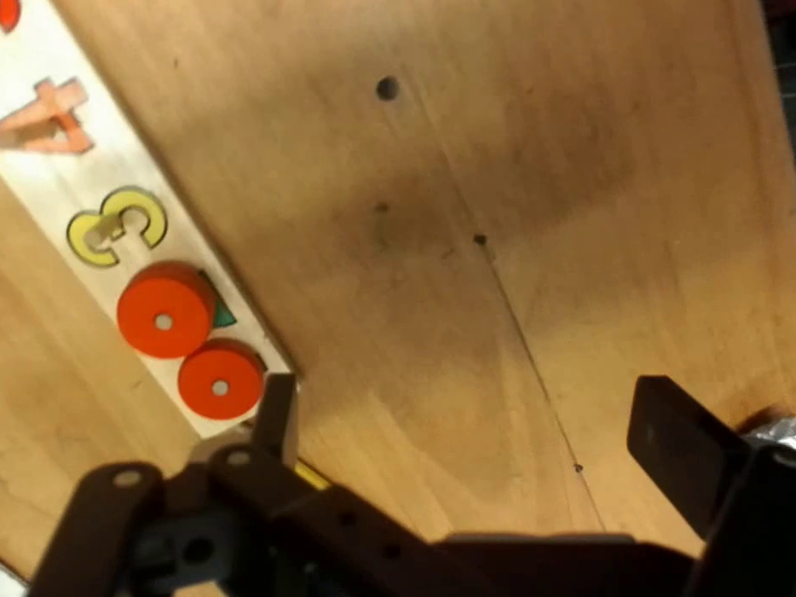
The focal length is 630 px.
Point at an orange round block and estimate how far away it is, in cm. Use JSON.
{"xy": [222, 368], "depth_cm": 26.7}
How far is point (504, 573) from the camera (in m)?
0.09
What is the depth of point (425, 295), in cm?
28.9
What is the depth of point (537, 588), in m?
0.09
